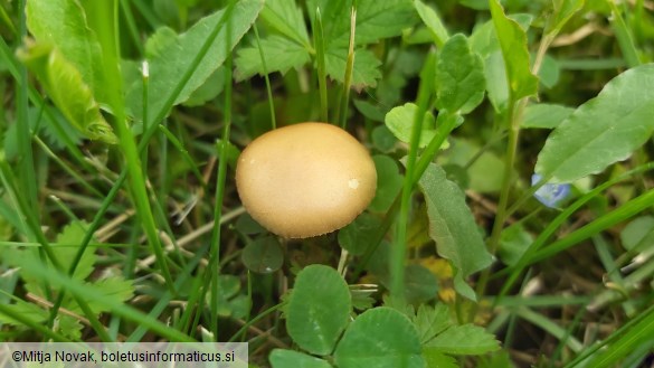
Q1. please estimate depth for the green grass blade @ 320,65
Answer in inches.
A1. 10.1 in

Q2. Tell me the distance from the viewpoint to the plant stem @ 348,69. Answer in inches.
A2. 10.2 in

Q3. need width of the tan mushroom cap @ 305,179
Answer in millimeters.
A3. 33 mm

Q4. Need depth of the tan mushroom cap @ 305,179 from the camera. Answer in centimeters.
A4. 24.4 cm

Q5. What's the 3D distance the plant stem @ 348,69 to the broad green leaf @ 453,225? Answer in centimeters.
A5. 4.8 cm

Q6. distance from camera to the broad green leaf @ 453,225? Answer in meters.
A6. 0.243 m

